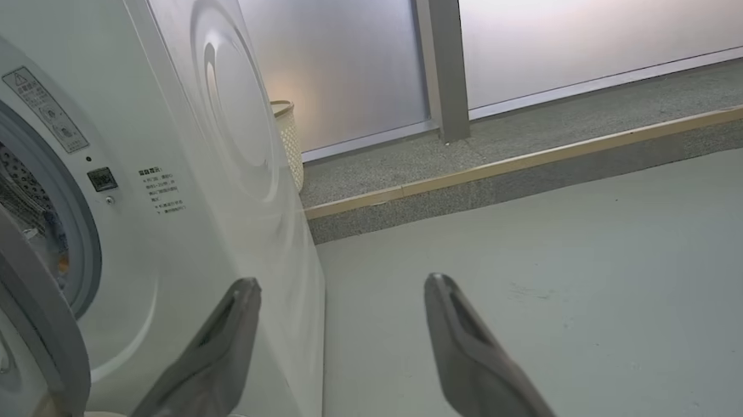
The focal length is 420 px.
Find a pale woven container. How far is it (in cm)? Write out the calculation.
Pixel: (286, 109)
Opposite edges: (281, 100), (303, 175)
Apparent span = √((303 - 281)² + (175 - 100)²) = 78 px
True span ≈ 22.3 cm
Depth = focal length · true span / apparent span = 420 · 22.3 / 78 = 120.1 cm
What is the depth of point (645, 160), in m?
1.164
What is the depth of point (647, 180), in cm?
112.5
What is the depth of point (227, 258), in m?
0.462
